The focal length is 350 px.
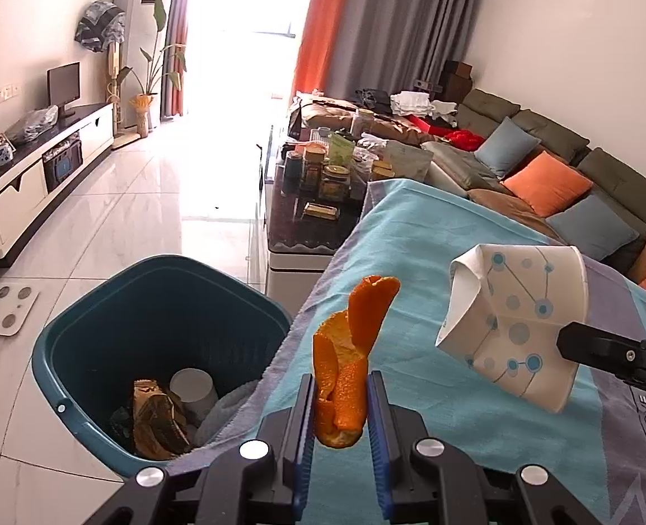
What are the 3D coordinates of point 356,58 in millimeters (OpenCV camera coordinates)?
(324, -2158, 3171)

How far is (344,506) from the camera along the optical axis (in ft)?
0.421

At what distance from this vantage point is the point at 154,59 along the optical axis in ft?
8.139

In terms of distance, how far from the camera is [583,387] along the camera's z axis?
0.668 ft

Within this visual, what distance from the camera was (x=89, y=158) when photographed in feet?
6.314

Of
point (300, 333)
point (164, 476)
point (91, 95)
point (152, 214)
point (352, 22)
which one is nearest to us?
point (164, 476)

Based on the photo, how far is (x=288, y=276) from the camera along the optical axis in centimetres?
90.9

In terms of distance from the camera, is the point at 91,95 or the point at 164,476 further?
the point at 91,95

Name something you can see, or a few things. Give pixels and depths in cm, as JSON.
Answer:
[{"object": "crushed paper cup", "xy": [514, 321], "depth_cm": 18.4}, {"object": "cloth", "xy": [424, 248], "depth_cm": 32.1}, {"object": "orange peel", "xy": [343, 360], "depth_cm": 13.6}, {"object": "bin", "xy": [72, 360], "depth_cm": 22.2}]

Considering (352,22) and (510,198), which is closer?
(510,198)

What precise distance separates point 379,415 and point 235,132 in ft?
10.773

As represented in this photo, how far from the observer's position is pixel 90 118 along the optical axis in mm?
1831

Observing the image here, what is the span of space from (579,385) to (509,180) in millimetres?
2013

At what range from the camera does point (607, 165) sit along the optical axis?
148.2 cm

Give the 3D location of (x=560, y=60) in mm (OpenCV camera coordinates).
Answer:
(1843, -1693, 1924)

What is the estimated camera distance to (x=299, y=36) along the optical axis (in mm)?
2982

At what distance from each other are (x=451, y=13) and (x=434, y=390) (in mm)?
4155

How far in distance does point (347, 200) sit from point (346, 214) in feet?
0.201
